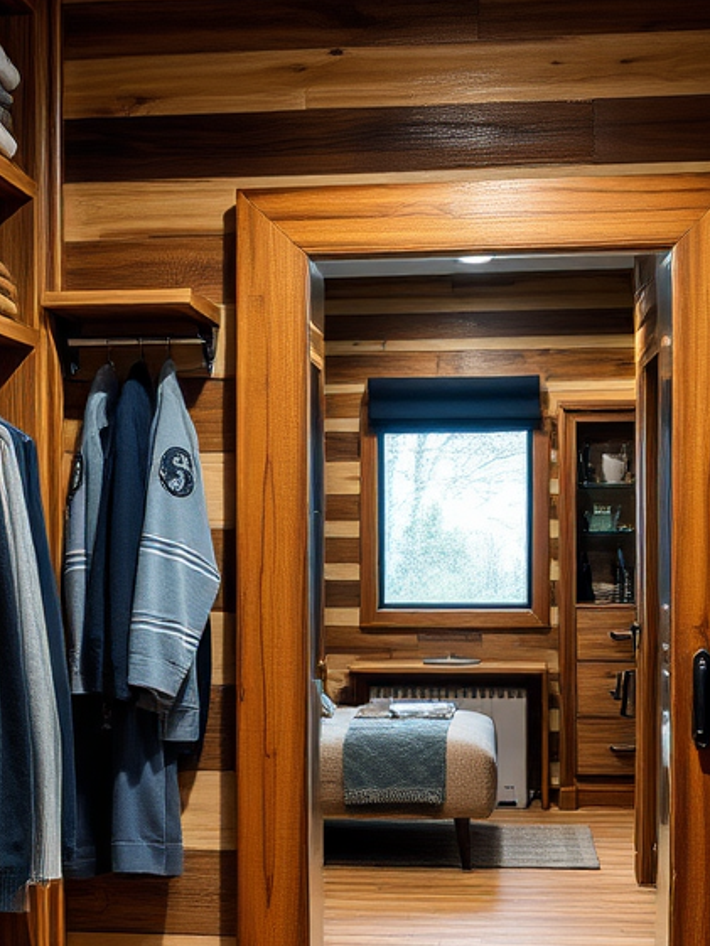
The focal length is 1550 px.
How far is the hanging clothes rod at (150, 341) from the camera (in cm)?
330.1
